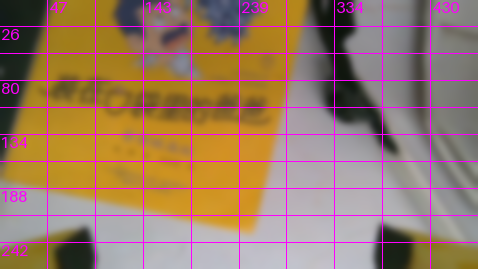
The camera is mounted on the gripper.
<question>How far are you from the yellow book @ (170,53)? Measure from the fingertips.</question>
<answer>12.6 cm</answer>
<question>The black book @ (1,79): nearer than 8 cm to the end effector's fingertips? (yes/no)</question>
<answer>No</answer>
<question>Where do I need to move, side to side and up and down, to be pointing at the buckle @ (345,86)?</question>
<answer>Right 6.9 cm, up 1.0 cm</answer>
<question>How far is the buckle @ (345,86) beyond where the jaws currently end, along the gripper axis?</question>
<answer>11.5 cm</answer>
